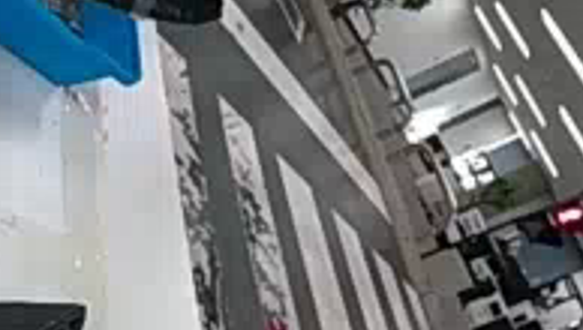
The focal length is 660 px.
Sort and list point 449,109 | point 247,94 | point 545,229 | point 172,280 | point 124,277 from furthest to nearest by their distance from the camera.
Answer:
1. point 449,109
2. point 545,229
3. point 247,94
4. point 172,280
5. point 124,277

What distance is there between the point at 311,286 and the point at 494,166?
5.616 metres

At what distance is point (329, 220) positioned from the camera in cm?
464.9

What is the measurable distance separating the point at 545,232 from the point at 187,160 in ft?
16.953

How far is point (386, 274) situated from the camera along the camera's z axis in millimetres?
5680

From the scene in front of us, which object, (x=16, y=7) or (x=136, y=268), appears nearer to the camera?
(x=16, y=7)

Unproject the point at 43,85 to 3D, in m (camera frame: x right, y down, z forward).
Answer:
(-0.232, -0.076, 0.619)

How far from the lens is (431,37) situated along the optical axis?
8.338 metres

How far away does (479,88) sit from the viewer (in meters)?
8.397

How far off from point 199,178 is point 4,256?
242.9 centimetres

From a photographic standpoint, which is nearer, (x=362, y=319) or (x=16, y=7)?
(x=16, y=7)

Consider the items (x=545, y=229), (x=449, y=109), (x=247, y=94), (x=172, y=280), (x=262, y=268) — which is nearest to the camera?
(x=172, y=280)

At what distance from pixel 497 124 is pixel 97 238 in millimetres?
8395

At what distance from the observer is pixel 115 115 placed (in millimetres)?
723

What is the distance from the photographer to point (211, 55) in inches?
151.59

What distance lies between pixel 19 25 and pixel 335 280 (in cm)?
371.6

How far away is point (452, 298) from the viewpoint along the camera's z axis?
24.675ft

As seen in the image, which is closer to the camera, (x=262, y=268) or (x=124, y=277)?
(x=124, y=277)

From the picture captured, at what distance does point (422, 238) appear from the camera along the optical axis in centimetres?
762.1

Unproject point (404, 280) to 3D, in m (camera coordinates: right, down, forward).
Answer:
(1.099, 1.114, 6.386)

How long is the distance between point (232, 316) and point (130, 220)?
2.039m

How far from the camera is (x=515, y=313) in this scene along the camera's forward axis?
8.908m

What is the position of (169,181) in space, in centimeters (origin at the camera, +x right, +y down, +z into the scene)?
(-14.0, 1.8, 76.9)
